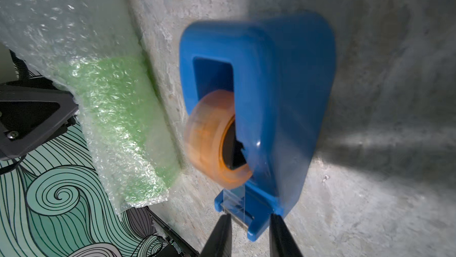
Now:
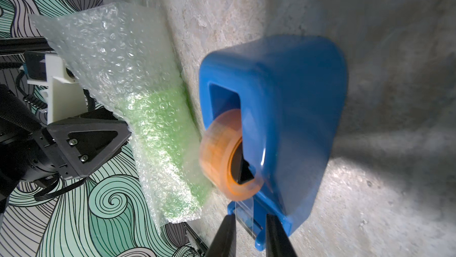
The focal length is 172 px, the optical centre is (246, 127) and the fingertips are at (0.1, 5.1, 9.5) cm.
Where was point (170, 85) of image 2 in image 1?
[126, 51]
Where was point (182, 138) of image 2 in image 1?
[144, 113]
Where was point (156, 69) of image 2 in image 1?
[107, 29]
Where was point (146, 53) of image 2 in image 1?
[92, 8]
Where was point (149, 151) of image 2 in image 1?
[103, 128]
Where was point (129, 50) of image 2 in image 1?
[69, 2]
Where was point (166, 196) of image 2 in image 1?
[127, 179]
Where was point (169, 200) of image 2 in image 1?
[131, 183]
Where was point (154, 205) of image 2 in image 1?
[112, 188]
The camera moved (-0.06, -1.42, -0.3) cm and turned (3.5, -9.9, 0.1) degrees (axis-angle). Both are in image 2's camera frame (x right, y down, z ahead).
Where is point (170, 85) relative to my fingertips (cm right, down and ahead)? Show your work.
In image 1: (126, 51)
Lens distortion: small, but non-square pixels can throw off triangulation
Estimated depth ~ 20.7 cm
Right of the camera ~ -9.2 cm
Down from the camera ~ -4.7 cm
From the fingertips = (right, down, depth) - fingertips = (-9.2, -4.7, 20.7) - (0.1, 5.1, 9.5) = (-9.3, -9.8, 11.2) cm
If I closed now, would that point be between the fingertips? no
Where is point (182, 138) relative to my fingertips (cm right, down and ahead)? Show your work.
In image 1: (144, 113)
Lens distortion: small, but non-square pixels can throw off triangulation
Estimated depth ~ 22.1 cm
Right of the camera = (x - centre x) * depth / focal length = (182 - 246) * 22.1 / 172 = -8.2 cm
Down from the camera = (y - centre y) * depth / focal length = (138 - 127) * 22.1 / 172 = 1.4 cm
From the fingertips = (right, down, depth) - fingertips = (-8.2, 1.4, 22.1) - (0.1, 5.1, 9.5) = (-8.3, -3.7, 12.6) cm
If I closed now, would that point be between the fingertips? no
